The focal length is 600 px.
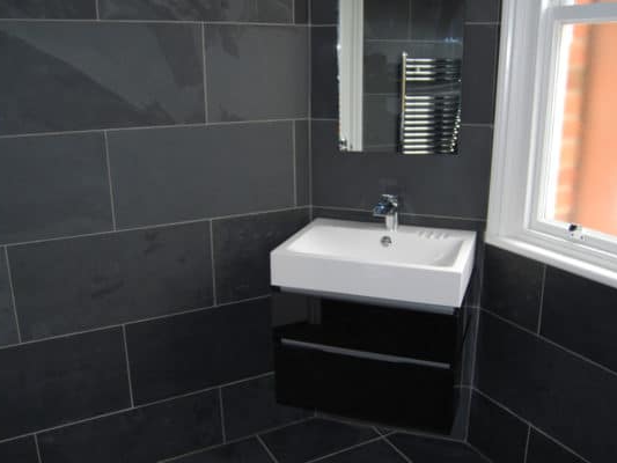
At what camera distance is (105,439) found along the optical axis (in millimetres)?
2255

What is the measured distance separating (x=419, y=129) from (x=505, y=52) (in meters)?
0.39

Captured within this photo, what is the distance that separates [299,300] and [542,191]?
3.03 feet

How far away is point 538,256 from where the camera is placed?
2008 mm

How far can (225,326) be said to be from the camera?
2.39 meters

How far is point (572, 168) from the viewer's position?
2038 mm

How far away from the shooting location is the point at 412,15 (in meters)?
2.14

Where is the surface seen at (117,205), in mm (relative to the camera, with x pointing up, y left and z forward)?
(91, 668, 2100)

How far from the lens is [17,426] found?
2.09m

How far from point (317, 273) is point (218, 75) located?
80 centimetres

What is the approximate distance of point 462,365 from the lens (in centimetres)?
238

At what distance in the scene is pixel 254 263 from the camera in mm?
2388

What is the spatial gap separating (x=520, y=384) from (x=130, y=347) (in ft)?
4.67

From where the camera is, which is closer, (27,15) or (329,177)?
(27,15)

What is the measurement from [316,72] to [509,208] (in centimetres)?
89

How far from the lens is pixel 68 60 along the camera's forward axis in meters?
1.92

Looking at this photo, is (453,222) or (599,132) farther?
(453,222)

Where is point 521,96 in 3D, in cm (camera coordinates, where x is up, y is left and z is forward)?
(46, -73, 208)

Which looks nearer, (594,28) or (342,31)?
(594,28)

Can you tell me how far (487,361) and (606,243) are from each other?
67 cm

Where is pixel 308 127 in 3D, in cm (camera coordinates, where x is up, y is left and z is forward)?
(41, 0, 240)
